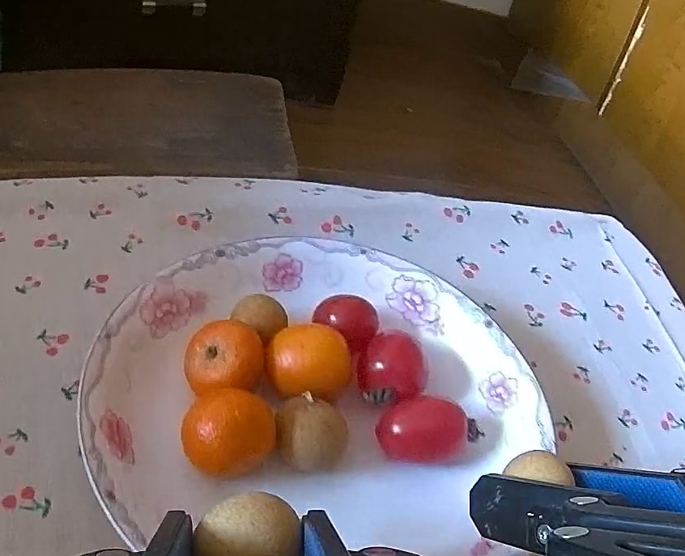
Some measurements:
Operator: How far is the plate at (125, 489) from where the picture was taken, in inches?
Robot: It's 7.2 in away.
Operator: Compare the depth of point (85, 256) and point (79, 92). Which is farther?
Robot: I think point (79, 92).
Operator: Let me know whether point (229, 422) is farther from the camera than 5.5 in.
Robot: yes
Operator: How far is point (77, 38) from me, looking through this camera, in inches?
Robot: Around 31.6 in.
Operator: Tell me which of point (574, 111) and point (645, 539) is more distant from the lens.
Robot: point (574, 111)
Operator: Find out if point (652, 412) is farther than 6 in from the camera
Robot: yes
